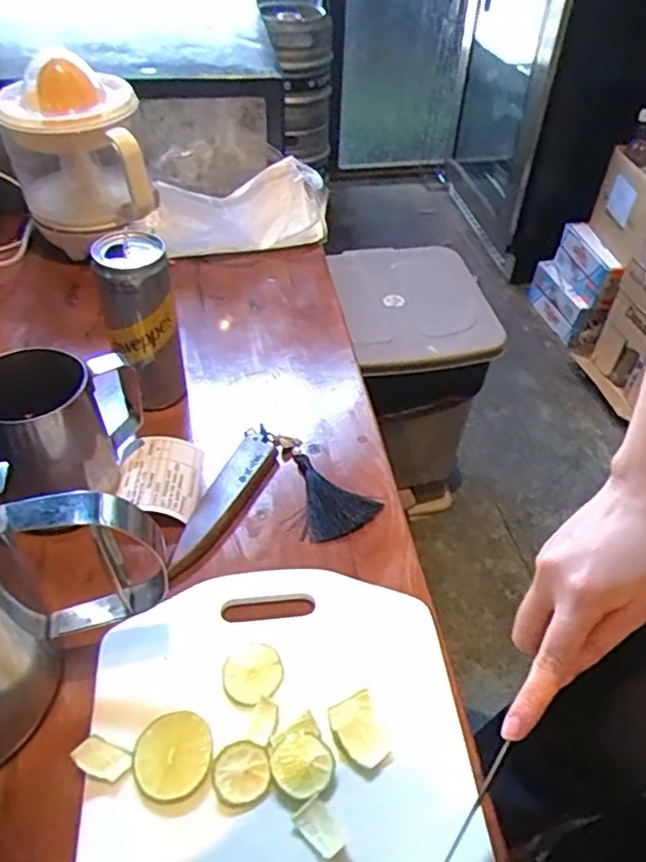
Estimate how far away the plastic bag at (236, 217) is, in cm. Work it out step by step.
Edge pixels: (140, 225), (328, 196)
Real span ≈ 21.2 cm
Span in pixels = √((328 − 140)² + (225 − 196)²) = 190 px
Focal length ≈ 670 px
Distance = focal length × real span / span in pixels = 670 × 21.2 / 190 = 74.8 cm
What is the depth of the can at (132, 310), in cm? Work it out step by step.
Edge pixels: (122, 231), (165, 409)
Real span ≈ 14.9 cm
Span in pixels = √((165 − 122)² + (409 − 231)²) = 183 px
Distance = focal length × real span / span in pixels = 670 × 14.9 / 183 = 54.6 cm
